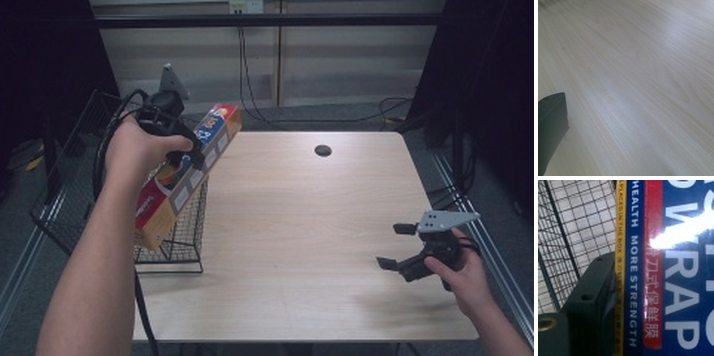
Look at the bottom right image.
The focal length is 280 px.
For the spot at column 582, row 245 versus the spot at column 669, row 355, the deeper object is the spot at column 582, row 245.
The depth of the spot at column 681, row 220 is 76 mm.
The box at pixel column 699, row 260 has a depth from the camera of 75 mm.
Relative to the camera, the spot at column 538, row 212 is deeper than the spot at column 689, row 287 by 271 mm.
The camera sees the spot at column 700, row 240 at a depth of 76 mm.
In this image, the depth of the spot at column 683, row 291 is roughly 74 mm.
